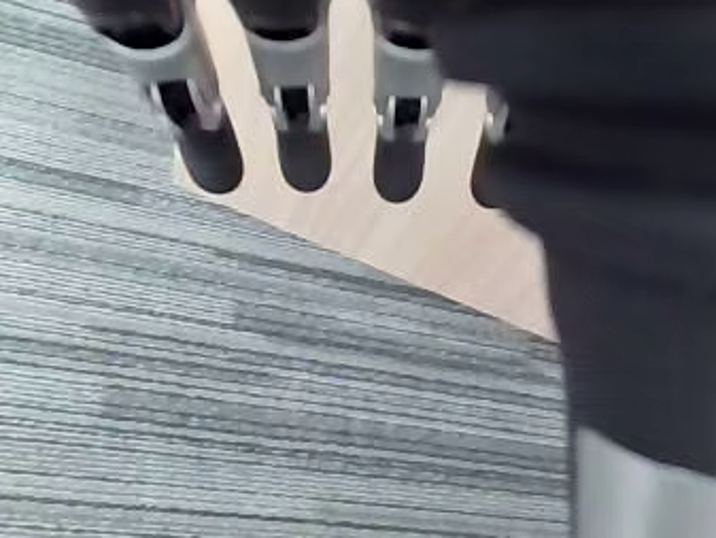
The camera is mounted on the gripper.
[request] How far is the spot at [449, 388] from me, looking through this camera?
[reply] About 47.9cm.
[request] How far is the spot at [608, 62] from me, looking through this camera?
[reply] About 4.8cm.
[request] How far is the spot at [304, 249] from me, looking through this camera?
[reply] About 50.0cm.
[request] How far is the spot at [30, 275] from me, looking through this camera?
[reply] About 43.5cm.
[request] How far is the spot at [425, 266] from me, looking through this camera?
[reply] About 42.4cm.
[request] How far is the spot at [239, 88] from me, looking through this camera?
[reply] About 33.7cm.
